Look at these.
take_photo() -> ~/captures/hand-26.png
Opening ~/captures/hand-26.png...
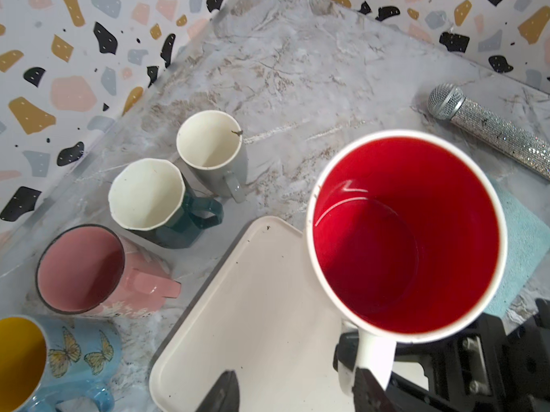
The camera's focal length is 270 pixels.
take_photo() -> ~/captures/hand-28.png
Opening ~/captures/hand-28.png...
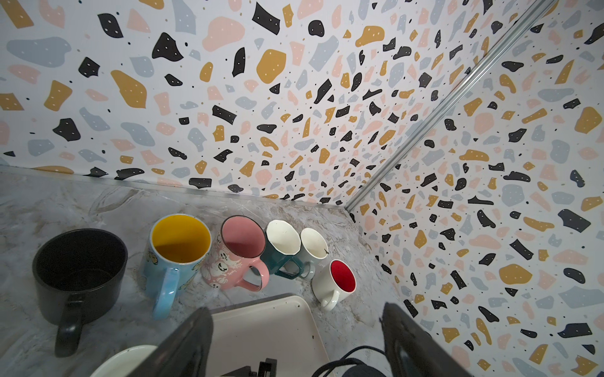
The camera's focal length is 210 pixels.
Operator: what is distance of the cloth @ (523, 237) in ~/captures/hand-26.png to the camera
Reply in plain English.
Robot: The estimated depth of the cloth @ (523, 237) in ~/captures/hand-26.png from the camera is 360 mm.
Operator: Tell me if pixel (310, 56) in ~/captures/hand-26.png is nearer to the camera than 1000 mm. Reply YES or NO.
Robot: YES
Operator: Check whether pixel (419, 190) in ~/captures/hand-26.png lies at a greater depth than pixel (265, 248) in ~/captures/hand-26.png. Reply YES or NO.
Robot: NO
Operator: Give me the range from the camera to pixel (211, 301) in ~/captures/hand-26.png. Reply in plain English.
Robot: The distance between the camera and pixel (211, 301) in ~/captures/hand-26.png comes out to 374 mm.
